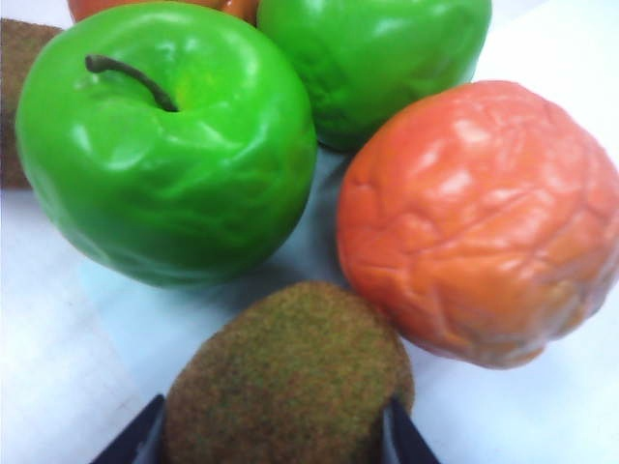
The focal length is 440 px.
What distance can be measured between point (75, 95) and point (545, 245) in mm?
110

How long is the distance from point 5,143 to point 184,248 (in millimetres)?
77

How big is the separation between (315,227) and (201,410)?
0.299ft

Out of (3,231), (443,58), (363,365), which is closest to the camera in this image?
(363,365)

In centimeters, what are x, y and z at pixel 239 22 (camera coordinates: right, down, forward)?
(-2.1, -5.7, 12.1)

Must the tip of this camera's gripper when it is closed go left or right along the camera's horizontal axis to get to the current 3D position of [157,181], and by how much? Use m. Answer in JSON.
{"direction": "left", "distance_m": 0.026}

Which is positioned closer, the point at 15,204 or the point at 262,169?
the point at 262,169

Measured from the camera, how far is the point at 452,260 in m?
0.09

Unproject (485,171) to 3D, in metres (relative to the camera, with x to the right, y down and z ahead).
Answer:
(0.037, -0.013, 0.096)

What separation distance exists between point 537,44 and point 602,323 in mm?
143

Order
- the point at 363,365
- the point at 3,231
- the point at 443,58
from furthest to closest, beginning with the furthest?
the point at 3,231 > the point at 443,58 > the point at 363,365

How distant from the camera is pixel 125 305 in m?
0.15

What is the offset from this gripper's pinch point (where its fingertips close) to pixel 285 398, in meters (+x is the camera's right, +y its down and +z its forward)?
(0.003, -0.003, -0.006)

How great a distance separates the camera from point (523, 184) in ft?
0.31

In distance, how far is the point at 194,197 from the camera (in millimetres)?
101

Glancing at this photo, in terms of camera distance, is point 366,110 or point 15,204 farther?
point 15,204

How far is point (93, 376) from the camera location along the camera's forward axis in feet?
0.46

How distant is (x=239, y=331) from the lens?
0.10m

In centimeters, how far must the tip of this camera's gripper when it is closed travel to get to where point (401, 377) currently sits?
2.9

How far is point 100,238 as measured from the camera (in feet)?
0.35

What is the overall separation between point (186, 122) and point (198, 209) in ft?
0.07

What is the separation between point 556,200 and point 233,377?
0.08 m

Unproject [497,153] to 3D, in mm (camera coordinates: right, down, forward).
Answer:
(40, -17, 97)

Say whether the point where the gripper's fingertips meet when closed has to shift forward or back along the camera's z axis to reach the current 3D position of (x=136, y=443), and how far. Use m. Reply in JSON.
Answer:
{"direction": "back", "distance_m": 0.017}

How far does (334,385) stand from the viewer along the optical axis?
0.302 feet

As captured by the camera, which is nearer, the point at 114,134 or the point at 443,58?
the point at 114,134

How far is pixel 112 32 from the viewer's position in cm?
11.1
